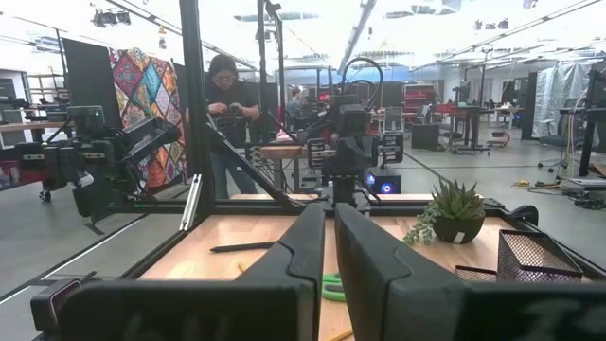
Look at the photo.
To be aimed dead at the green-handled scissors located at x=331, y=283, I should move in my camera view down.
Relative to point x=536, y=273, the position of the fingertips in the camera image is higher.
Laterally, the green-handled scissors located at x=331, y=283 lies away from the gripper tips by 35 mm to the right.
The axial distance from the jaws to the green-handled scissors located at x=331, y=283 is 278 mm.
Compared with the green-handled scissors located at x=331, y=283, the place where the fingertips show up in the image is higher.
